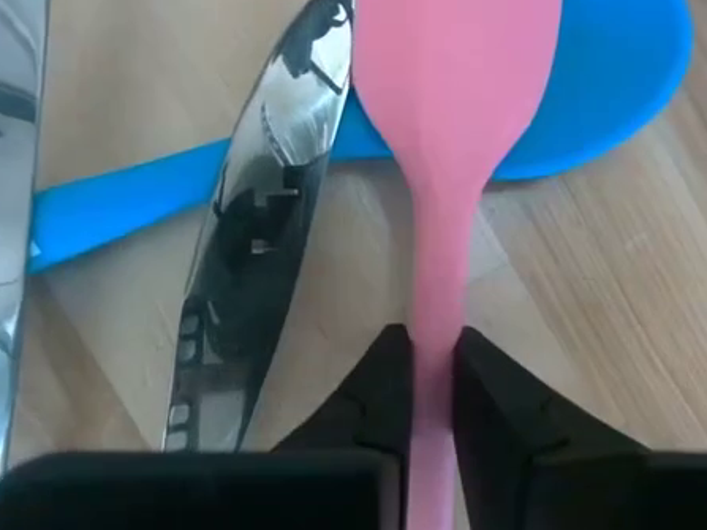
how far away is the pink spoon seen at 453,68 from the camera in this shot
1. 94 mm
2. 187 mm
1
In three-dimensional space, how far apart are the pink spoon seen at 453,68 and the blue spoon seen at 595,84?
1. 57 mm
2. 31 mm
2
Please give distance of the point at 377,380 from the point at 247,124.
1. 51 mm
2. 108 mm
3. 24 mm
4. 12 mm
1
